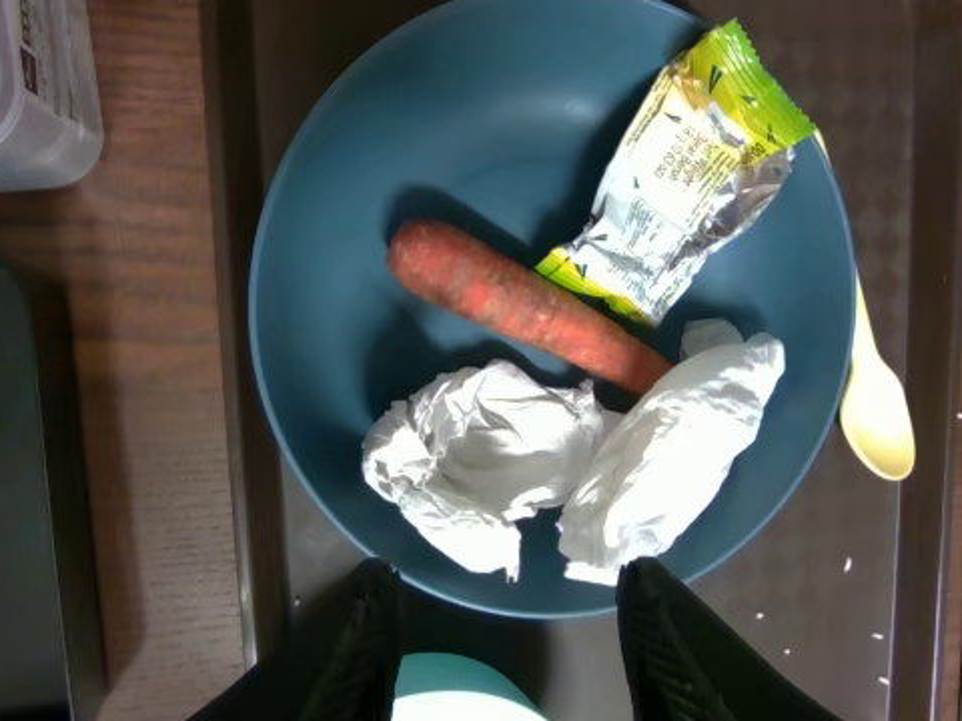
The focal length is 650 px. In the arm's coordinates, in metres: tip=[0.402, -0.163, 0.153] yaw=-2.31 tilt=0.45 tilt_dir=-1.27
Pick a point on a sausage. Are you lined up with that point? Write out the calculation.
Sausage: pixel (447, 267)
Going straight down, the gripper lands at: (418, 447)
Error right in the image: about 0.012 m
Error up in the image: about 0.055 m
Image right, in the arm's axes = (cos(yaw), sin(yaw)) = (cos(-2.31), sin(-2.31)) = (-0.674, -0.739)
Image up, in the arm's axes = (-sin(yaw), cos(yaw)) = (0.739, -0.674)
Move = error right * image right + error up * image up = 0.012 * (-0.674, -0.739) + 0.055 * (0.739, -0.674) = (0.033, -0.046) m
Goal = tip + move = (0.402, -0.163) + (0.033, -0.046) = (0.435, -0.209) m
Distance to move = sqrt(0.033^2 + (-0.046)^2) = 0.057 m
Lined up (within 0.02 m)? 0.057 >= 0.02, so no
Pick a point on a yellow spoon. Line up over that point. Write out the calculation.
Yellow spoon: pixel (874, 407)
Going straight down, the gripper lands at: (418, 447)
Error right in the image: about 0.203 m
Error up in the image: about 0.002 m
Image right, in the arm's axes = (cos(yaw), sin(yaw)) = (cos(-2.31), sin(-2.31)) = (-0.674, -0.739)
Image up, in the arm's axes = (-sin(yaw), cos(yaw)) = (0.739, -0.674)
Move = error right * image right + error up * image up = 0.203 * (-0.674, -0.739) + 0.002 * (0.739, -0.674) = (-0.135, -0.151) m
Goal = tip + move = (0.402, -0.163) + (-0.135, -0.151) = (0.267, -0.314) m
Distance to move = sqrt((-0.135)^2 + (-0.151)^2) = 0.203 m
Already lined up (within 0.02 m)? 0.203 >= 0.02, so no
